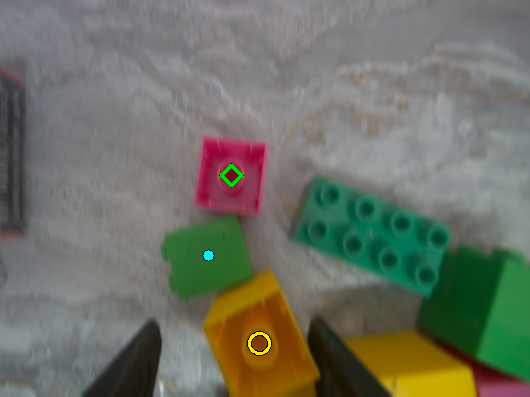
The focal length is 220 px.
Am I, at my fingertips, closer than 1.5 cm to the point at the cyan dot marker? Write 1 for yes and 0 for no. 0
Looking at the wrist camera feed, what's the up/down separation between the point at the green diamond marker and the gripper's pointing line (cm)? up 5.0 cm
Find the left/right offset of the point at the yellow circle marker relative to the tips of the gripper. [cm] right 1.0 cm
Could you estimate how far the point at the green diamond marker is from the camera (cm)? 11.2 cm
